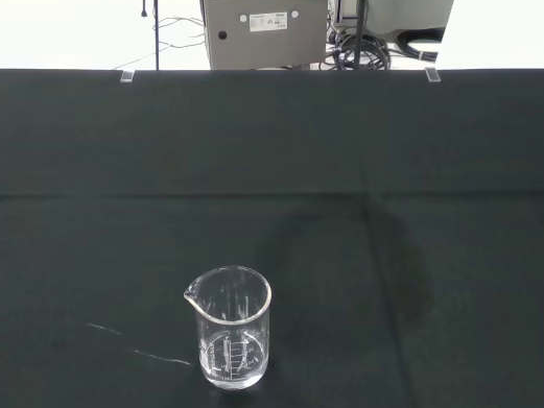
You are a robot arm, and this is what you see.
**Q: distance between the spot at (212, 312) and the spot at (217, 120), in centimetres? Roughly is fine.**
Just about 43 centimetres.

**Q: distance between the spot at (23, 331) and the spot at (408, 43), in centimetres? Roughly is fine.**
Just about 260 centimetres.

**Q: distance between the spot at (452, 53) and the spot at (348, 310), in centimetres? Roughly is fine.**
Just about 139 centimetres.

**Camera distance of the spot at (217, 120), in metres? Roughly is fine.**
The spot at (217, 120) sits about 0.94 metres away.

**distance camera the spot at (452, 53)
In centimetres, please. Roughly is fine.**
185 centimetres, roughly.

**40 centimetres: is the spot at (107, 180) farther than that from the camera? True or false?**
True

